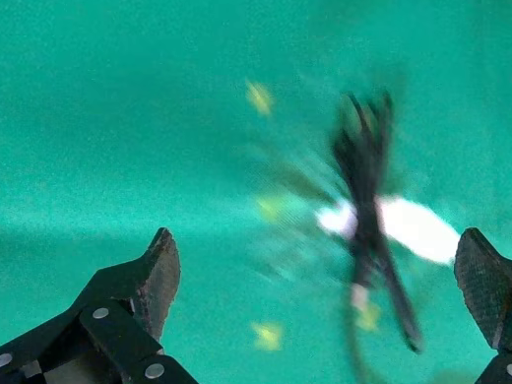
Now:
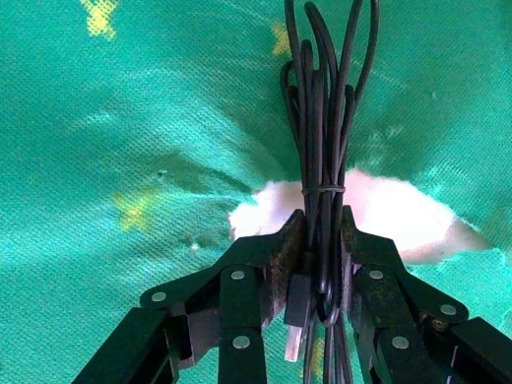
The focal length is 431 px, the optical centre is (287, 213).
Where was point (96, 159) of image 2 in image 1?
[243, 172]
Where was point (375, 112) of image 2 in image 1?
[409, 163]
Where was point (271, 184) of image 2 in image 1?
[344, 199]
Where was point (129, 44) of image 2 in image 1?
[270, 108]
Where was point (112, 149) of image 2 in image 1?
[254, 167]
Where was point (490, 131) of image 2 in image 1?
[478, 182]
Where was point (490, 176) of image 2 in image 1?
[477, 210]
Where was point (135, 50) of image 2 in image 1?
[273, 112]
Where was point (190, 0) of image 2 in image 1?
[306, 86]
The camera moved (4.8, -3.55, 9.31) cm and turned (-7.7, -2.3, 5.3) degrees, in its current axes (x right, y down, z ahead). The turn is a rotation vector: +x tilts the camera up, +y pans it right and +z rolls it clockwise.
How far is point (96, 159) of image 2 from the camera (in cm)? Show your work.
Same point in image 1: (243, 172)
Lens distortion: small
Corrected for the turn = (243, 172) rotated by (7.7, 2.3, -5.3) degrees = (253, 116)
Parallax in x = 253 − 96 = 157 px
Pixels from centre = 253 − 287 = -34 px
Depth = (focal length × move right − pixels from centre × move ahead) / parallax = (431 × 4.8 − (-34) × 9.31) / 157 = (2068.8 − (-316.54)) / 157 = 2385.34 / 157 = 15.2 cm
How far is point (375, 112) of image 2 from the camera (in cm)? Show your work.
Same point in image 1: (409, 163)
Lens distortion: small
Corrected for the turn = (409, 163) rotated by (7.7, 2.3, -5.3) degrees = (423, 90)
Parallax in x = 423 − 375 = 48 px
Pixels from centre = 423 − 287 = 136 px
Depth = (focal length × move right − pixels from centre × move ahead) / parallax = (431 × 4.8 − 136 × 9.31) / 48 = (2068.8 − 1266.16) / 48 = 802.64 / 48 = 16.7 cm
